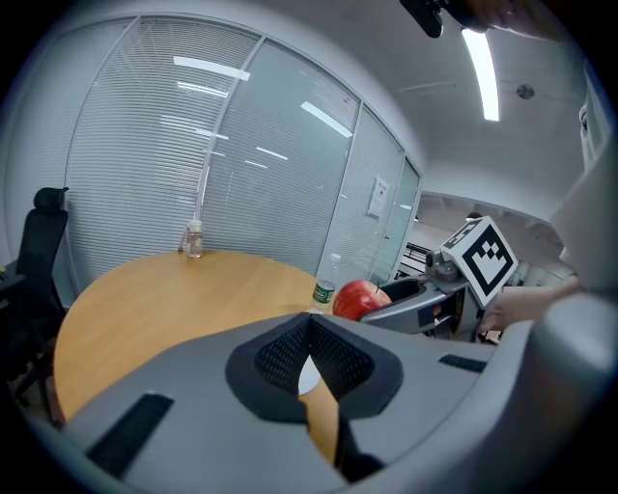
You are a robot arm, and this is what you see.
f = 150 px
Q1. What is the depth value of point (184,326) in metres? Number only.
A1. 0.27

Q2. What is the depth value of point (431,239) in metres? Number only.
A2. 4.52

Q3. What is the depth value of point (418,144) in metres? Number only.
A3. 1.95

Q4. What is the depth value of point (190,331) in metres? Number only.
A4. 0.27

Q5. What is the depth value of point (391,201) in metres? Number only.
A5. 1.87

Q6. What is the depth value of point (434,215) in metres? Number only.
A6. 4.27

